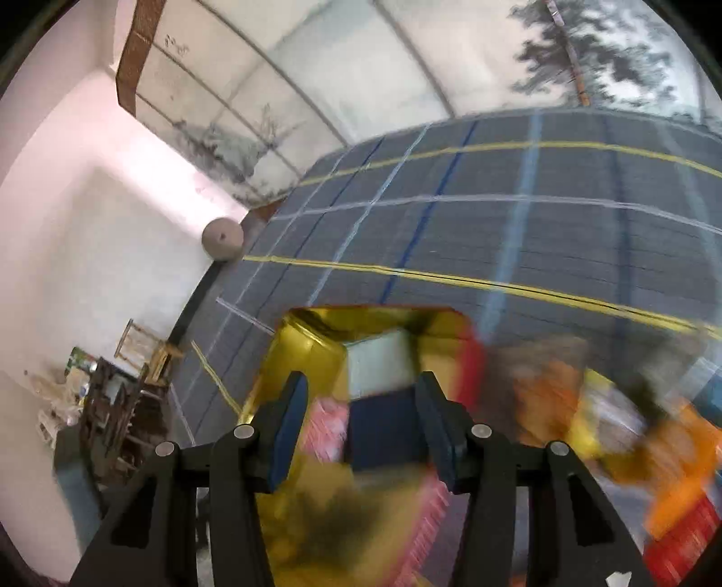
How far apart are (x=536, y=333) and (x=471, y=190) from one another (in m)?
0.176

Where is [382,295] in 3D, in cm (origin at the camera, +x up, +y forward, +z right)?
(1.1, 25.9, 2.1)

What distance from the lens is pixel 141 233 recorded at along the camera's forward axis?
1874mm

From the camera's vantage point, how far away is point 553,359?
5.75 inches

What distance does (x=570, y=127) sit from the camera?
227 millimetres

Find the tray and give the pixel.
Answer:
[312, 357]

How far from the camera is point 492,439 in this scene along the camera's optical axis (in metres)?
0.067

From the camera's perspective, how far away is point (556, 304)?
0.530 ft

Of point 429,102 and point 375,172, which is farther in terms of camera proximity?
point 429,102

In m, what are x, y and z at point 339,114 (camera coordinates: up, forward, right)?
(0.755, 0.922, -0.082)

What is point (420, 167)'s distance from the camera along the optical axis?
1.126 ft

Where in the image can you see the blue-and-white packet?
(384, 402)

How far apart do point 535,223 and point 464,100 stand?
780 mm

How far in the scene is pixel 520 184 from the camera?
231 millimetres

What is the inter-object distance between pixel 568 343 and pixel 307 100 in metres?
1.199

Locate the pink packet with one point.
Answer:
[327,429]

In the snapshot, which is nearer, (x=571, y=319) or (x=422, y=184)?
(x=571, y=319)

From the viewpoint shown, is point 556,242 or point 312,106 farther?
point 312,106

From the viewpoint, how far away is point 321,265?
344 millimetres

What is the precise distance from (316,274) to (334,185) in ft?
0.690
